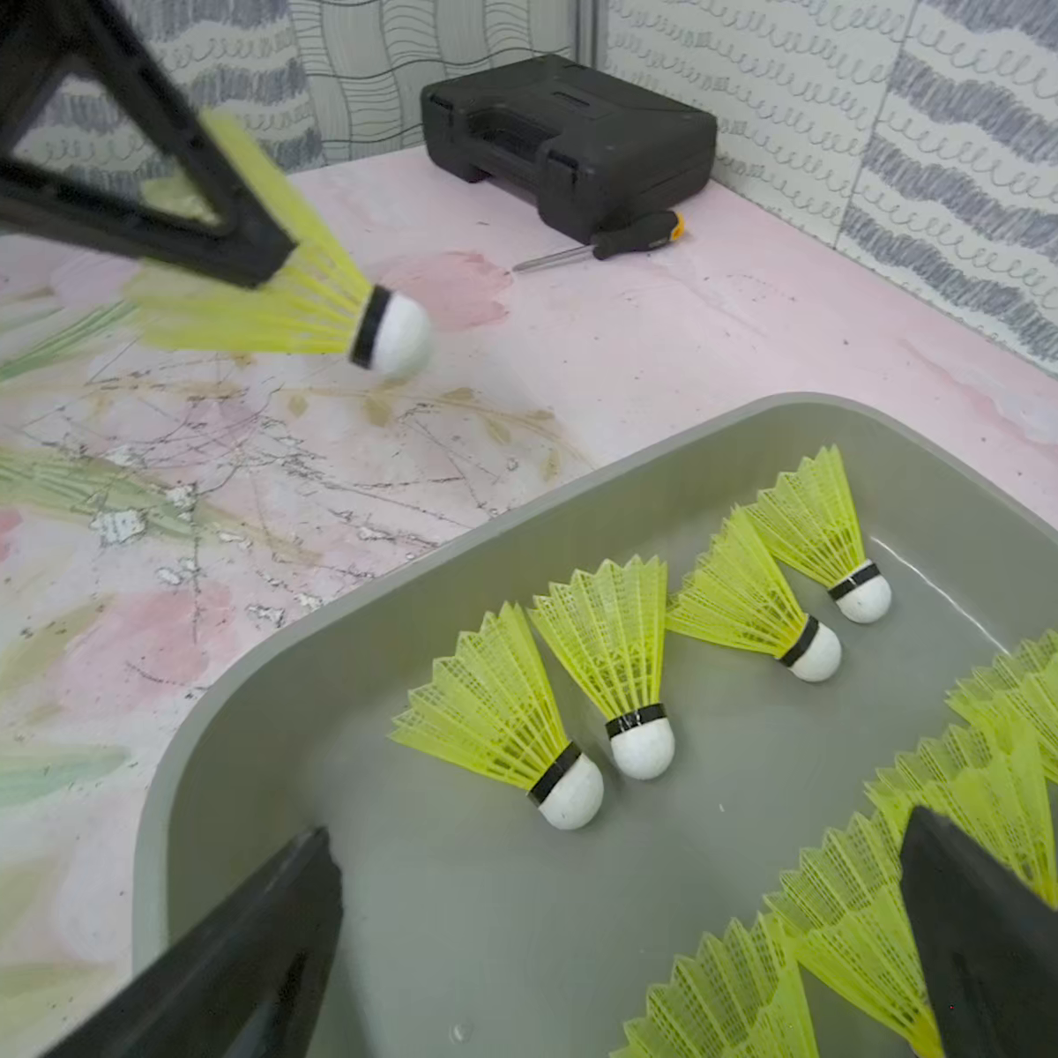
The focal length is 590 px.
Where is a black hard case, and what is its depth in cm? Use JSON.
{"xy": [565, 136], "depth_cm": 51.0}
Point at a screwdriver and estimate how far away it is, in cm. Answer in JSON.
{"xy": [604, 249], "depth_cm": 50.4}
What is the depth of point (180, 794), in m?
0.178
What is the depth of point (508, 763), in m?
0.222
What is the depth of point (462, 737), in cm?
21.6
